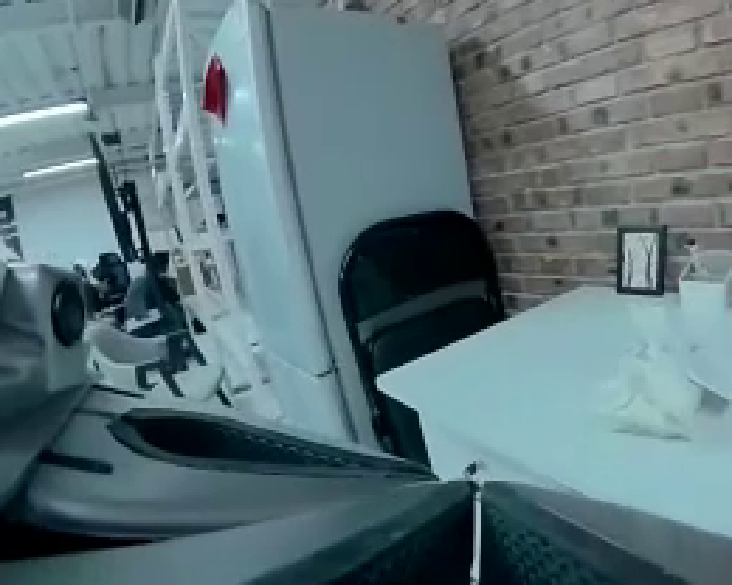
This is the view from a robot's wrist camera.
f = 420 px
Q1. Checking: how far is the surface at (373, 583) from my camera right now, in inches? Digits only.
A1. 2.8

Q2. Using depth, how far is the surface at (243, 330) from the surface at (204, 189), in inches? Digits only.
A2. 18.3

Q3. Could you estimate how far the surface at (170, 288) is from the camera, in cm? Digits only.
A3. 315.8

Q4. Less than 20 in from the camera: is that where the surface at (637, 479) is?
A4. Yes

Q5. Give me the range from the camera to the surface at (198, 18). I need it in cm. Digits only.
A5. 140.9

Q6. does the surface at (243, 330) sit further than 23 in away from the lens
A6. Yes

